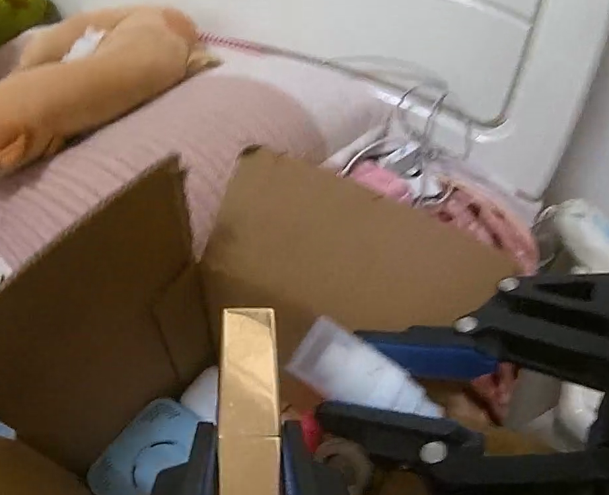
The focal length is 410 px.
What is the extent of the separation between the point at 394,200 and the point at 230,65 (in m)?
0.358

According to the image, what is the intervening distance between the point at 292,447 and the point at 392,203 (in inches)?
4.51

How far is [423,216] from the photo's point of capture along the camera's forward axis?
0.563ft

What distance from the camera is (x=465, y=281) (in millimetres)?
163

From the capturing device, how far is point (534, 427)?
37.4cm

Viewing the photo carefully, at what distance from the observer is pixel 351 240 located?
18.0cm

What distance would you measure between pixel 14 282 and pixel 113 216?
47mm

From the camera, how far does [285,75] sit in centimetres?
42.2

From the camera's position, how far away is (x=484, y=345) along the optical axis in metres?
0.134

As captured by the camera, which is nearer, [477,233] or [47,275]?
[47,275]

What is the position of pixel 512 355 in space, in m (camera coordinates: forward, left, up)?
(0.134, -0.079, -0.036)

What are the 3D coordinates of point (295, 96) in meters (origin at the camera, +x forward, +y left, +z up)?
(0.390, 0.005, 0.153)

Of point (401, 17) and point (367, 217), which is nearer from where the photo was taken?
point (367, 217)

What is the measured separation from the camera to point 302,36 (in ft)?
1.701

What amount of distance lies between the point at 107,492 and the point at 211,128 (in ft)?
0.959

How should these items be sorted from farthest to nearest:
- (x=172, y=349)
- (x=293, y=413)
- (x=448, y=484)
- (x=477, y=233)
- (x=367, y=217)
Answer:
(x=477, y=233) → (x=293, y=413) → (x=172, y=349) → (x=367, y=217) → (x=448, y=484)

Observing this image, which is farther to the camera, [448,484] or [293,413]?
[293,413]

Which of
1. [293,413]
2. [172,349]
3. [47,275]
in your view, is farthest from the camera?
[293,413]

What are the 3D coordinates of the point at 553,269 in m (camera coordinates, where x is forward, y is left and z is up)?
(0.569, -0.404, -0.014)

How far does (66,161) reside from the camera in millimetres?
330

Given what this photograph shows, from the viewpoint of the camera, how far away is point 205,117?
0.348m

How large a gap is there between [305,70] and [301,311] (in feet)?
1.163

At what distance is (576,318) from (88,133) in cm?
42.3
